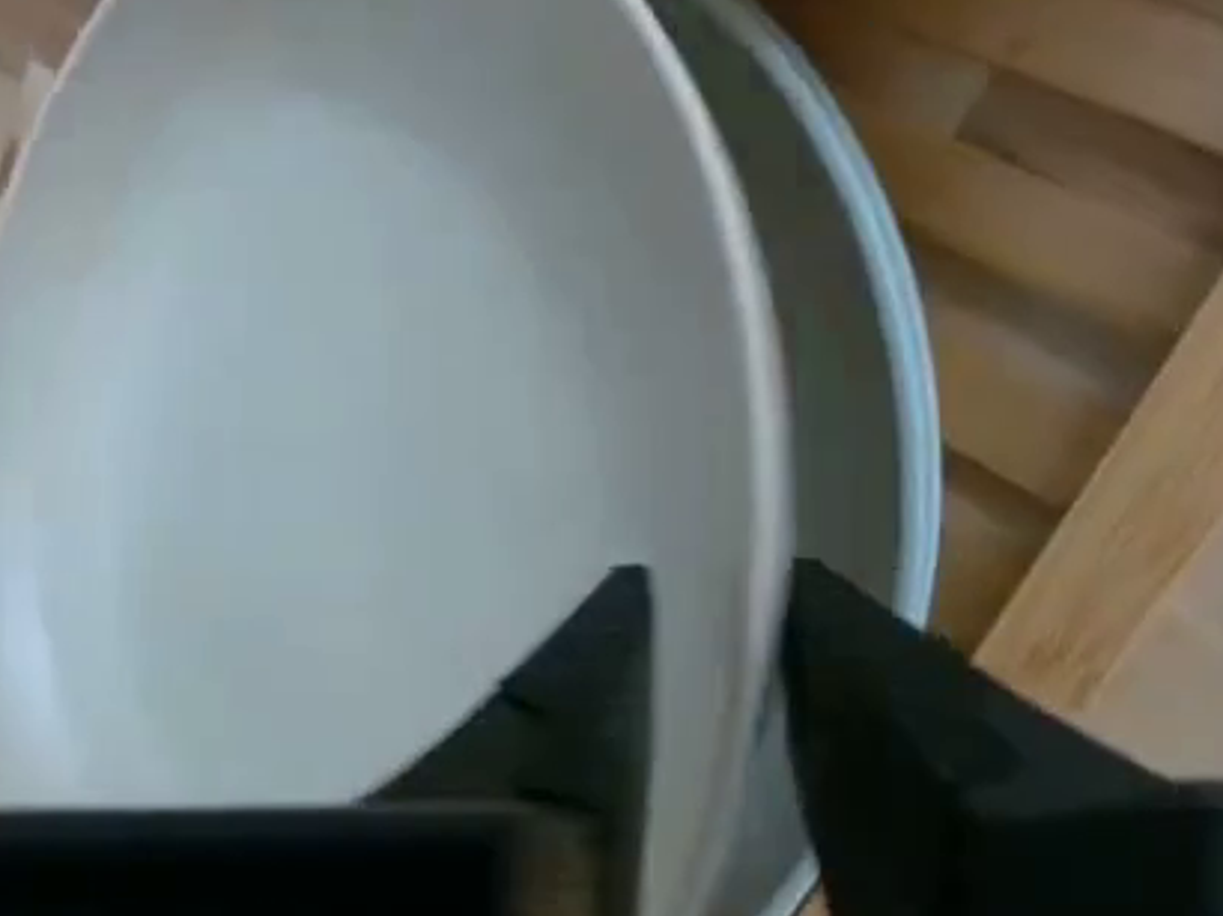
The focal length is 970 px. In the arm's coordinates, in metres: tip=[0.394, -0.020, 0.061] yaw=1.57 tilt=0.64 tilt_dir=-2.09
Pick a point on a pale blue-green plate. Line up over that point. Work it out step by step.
Pale blue-green plate: pixel (860, 469)
Spot straight below the gripper: (870, 542)
Offset right in the image ~ -0.003 m
Offset up in the image ~ 0.012 m
Image right, in the arm's axes = (cos(yaw), sin(yaw)) = (cos(1.57), sin(1.57)) = (0.001, 1.000)
Image up, in the arm's axes = (-sin(yaw), cos(yaw)) = (-1.000, 0.001)
Move = offset right * image right + offset up * image up = -0.003 * (0.001, 1.000) + 0.012 * (-1.000, 0.001) = (-0.012, -0.003) m
Target = tip + move = (0.394, -0.020) + (-0.012, -0.003) = (0.382, -0.023) m
Distance to move = sqrt((-0.012)**2 + (-0.003)**2) = 0.012 m
Lined up before the move (within 0.02 m)? 0.012 < 0.02, so yes
